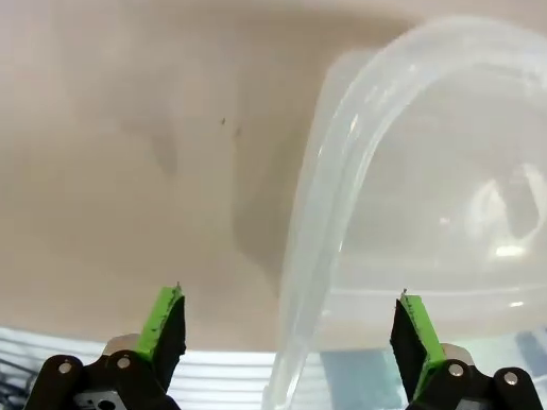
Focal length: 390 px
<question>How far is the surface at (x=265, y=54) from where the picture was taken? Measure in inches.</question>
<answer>6.2in</answer>
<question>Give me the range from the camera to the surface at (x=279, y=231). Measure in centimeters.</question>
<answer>20.6cm</answer>
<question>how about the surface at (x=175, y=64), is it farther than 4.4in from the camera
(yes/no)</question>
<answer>yes</answer>
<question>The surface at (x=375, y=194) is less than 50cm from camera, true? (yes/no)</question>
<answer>yes</answer>
